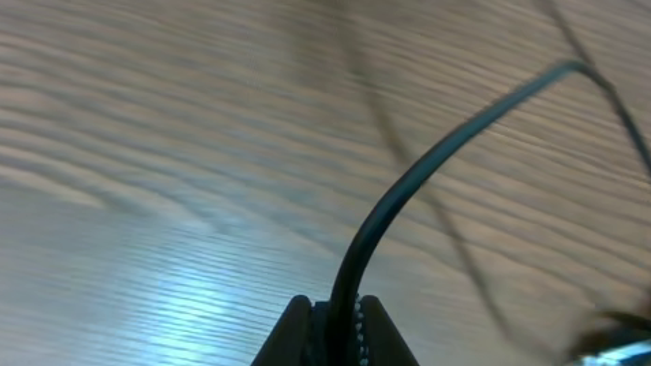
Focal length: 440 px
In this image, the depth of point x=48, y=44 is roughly 9 inches.
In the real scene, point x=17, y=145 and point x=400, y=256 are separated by 9 inches, point to point.
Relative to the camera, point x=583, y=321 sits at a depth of 11 inches.
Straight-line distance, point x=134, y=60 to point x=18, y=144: 3 inches.
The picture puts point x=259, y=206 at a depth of 10 inches.
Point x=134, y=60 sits 10 inches from the camera.
